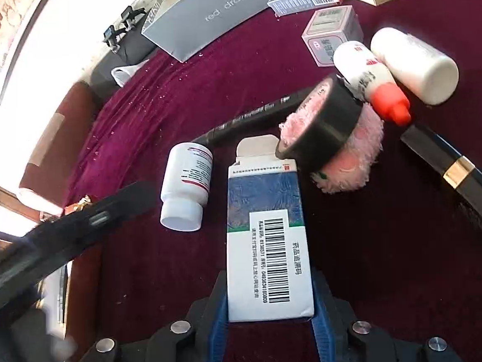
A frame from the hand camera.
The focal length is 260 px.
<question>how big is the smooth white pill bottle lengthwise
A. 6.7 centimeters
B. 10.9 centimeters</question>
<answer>A. 6.7 centimeters</answer>
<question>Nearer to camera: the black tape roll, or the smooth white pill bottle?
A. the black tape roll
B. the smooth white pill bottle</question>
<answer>A. the black tape roll</answer>
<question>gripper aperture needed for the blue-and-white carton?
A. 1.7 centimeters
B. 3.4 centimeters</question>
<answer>B. 3.4 centimeters</answer>
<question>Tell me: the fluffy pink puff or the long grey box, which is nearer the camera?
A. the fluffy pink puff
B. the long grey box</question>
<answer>A. the fluffy pink puff</answer>
